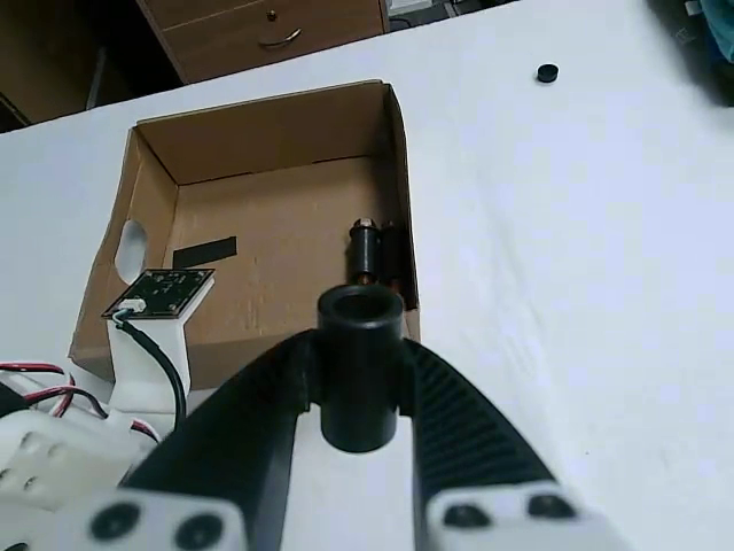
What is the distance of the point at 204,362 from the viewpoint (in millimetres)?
289

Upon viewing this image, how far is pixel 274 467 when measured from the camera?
9.1 centimetres

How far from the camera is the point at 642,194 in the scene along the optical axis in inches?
13.25

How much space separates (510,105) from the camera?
39.8 centimetres

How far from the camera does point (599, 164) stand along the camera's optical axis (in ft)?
1.164

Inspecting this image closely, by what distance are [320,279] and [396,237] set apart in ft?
0.190

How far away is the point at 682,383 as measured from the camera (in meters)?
0.273

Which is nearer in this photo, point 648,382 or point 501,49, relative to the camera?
point 648,382

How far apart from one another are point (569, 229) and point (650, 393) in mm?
111

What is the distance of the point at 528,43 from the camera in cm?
43.1

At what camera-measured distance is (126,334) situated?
0.222 meters

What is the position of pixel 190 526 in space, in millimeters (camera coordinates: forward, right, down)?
(72, -26, 35)

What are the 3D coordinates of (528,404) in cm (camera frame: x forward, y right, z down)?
(28.1, 8.2, 7.0)

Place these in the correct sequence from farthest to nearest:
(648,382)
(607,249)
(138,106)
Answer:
(138,106) > (607,249) > (648,382)

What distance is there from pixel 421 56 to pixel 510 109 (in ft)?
0.335

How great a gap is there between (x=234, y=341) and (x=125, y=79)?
143.8 cm

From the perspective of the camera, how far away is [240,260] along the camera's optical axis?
36.4 centimetres

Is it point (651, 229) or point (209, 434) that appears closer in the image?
point (209, 434)

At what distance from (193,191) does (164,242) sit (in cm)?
4.9

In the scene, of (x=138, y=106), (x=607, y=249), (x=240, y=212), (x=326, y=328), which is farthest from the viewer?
(x=138, y=106)

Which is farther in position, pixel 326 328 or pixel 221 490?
pixel 326 328

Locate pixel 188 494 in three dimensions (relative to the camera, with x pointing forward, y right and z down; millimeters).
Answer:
(78, -28, 33)

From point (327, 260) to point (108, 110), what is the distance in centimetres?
29.6
